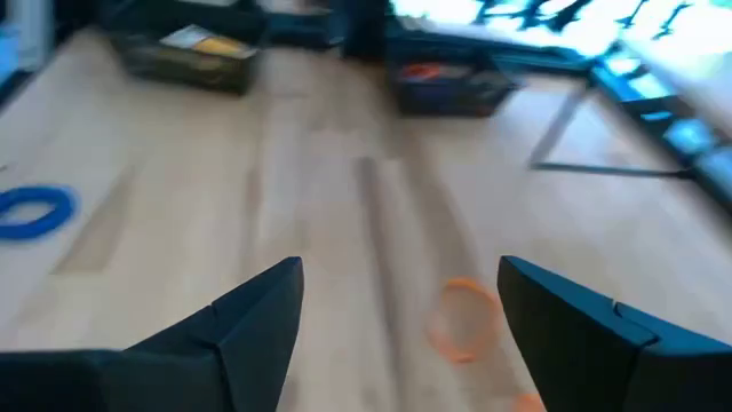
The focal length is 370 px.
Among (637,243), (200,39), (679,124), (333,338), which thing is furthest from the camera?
(679,124)

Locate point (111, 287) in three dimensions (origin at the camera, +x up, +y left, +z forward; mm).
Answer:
(-53, 169, 237)

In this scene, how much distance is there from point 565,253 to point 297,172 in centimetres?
25.2

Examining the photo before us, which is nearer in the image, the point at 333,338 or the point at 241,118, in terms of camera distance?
the point at 333,338

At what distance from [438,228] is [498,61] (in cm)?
27.4

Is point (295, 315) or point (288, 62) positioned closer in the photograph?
point (295, 315)

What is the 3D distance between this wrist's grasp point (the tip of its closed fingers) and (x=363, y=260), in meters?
0.181

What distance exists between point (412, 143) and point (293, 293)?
1.070 ft

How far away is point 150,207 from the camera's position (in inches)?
11.20

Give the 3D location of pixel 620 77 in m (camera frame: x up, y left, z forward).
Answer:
(0.201, -0.388, 0.578)

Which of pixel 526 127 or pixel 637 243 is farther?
pixel 526 127

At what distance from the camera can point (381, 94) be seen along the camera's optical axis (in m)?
0.457

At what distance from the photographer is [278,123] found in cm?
38.4

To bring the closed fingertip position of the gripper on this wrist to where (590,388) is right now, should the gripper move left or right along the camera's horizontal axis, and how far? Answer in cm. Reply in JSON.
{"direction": "right", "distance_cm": 3.0}

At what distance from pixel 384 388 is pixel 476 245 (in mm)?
145

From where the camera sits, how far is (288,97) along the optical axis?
0.418 m

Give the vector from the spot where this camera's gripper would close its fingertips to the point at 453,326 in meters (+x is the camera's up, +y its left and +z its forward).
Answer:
(-0.067, -0.046, 0.154)

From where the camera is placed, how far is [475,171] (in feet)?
1.272

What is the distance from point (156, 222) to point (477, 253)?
25.4 cm

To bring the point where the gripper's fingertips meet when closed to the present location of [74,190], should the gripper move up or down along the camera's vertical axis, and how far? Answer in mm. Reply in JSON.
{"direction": "up", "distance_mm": 30}

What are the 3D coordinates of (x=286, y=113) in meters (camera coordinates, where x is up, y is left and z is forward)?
(0.098, 0.093, 0.397)

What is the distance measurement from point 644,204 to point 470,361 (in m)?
0.296

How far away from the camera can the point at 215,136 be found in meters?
0.353

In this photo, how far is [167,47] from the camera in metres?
0.358

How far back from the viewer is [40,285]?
230 millimetres

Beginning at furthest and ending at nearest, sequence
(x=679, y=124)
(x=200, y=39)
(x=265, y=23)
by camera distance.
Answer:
(x=679, y=124) → (x=265, y=23) → (x=200, y=39)

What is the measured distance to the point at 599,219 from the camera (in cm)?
37.1
